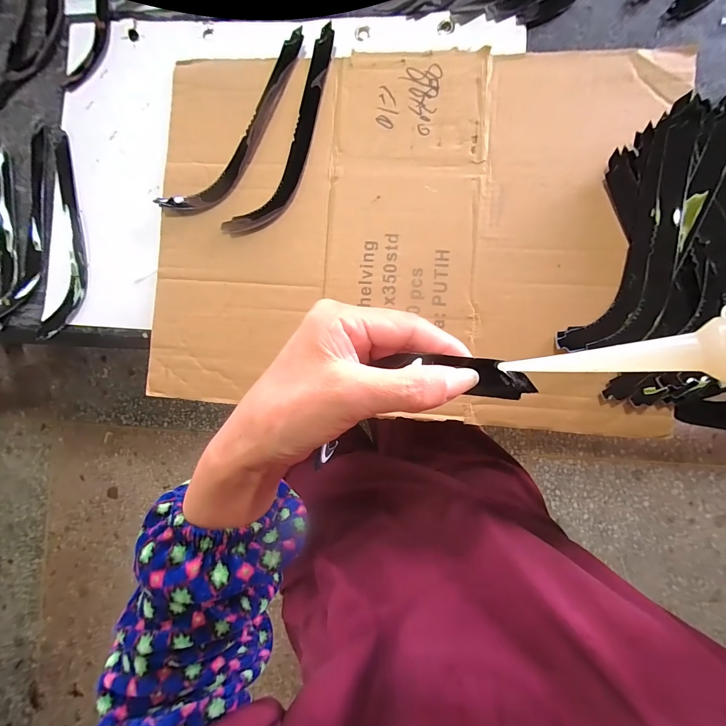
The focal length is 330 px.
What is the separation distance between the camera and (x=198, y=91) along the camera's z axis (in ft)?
1.065

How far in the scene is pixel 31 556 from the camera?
3.971 feet

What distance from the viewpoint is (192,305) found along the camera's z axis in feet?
1.039

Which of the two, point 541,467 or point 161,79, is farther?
point 541,467

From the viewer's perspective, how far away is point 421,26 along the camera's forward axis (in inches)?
12.36

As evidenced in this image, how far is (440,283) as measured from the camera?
0.989ft

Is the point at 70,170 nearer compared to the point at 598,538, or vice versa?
the point at 70,170

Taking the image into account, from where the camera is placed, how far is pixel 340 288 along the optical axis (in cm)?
30.9

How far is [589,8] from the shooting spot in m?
0.302

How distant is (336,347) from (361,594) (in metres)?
0.287

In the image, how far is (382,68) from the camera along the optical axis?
311mm

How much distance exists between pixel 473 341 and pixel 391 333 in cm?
16.7

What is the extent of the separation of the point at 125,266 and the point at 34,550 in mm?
1527

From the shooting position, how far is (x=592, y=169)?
29.2 centimetres

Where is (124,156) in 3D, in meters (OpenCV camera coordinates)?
(-0.247, -0.215, 0.334)

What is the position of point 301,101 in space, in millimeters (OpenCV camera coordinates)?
(-59, -253, 314)

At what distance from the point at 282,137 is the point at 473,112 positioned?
0.593 feet

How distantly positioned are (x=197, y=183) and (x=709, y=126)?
0.440 m

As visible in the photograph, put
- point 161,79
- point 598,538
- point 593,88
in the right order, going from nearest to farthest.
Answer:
1. point 593,88
2. point 161,79
3. point 598,538

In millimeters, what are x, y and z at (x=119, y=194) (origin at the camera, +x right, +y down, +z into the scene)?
(-248, -173, 329)

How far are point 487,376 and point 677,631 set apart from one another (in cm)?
21.3

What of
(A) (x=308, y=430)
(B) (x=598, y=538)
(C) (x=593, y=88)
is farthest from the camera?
(B) (x=598, y=538)

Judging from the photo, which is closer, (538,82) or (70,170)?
(538,82)
